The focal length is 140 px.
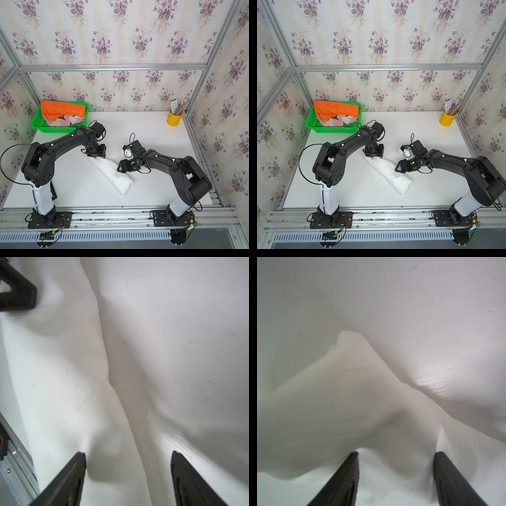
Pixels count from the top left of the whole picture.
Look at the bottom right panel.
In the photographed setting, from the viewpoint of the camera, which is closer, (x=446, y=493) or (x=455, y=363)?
(x=446, y=493)

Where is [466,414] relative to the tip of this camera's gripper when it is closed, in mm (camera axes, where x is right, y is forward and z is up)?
(83, 51, 14)

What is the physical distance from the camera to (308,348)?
112 mm

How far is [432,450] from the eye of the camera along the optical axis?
0.323 ft

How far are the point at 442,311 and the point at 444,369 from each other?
46 millimetres

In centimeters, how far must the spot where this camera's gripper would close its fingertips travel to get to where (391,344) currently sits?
7.9

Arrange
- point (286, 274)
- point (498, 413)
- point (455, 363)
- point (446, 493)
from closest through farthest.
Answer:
point (446, 493)
point (286, 274)
point (455, 363)
point (498, 413)

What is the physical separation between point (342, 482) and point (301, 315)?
3.96 inches

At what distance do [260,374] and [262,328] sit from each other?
3.3 centimetres

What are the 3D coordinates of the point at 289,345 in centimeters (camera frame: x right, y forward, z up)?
(-6.6, 11.0, 2.5)

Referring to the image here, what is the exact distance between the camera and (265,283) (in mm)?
96

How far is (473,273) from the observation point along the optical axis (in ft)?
0.308

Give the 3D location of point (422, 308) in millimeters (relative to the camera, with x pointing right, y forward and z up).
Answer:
(31, 102, 52)

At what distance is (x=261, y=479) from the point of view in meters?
0.163

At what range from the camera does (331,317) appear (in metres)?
0.103

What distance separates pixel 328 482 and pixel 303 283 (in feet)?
0.364

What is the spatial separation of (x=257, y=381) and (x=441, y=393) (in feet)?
0.508

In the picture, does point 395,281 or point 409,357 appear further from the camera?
point 409,357

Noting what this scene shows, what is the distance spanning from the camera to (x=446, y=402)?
0.137m

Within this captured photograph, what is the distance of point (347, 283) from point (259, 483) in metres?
0.204

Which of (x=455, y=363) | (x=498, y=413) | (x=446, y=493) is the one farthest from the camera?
(x=498, y=413)

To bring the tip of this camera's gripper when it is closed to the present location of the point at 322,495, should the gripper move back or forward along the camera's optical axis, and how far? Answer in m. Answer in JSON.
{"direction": "back", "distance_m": 0.030}

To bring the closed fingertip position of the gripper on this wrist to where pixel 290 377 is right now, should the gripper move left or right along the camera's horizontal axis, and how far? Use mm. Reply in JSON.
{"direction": "left", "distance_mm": 83}

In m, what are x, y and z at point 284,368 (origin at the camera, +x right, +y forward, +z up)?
(-0.073, 0.117, 0.009)

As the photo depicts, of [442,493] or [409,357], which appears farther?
[409,357]

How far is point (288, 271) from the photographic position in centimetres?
9.3

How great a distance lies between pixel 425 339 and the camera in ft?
0.363
